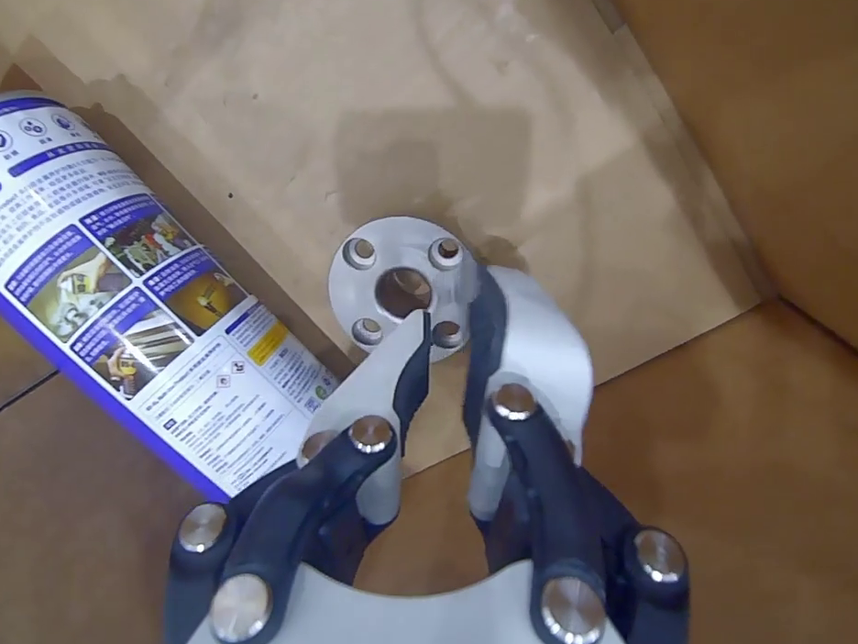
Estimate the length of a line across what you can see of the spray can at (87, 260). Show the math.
Real span ≈ 5.8 cm
Edges: (18, 330), (153, 195)
Span in pixels = √((153 − 18)² + (330 − 195)²) = 191 px
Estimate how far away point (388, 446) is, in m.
0.084
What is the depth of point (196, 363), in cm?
13.7
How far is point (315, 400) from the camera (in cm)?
15.7
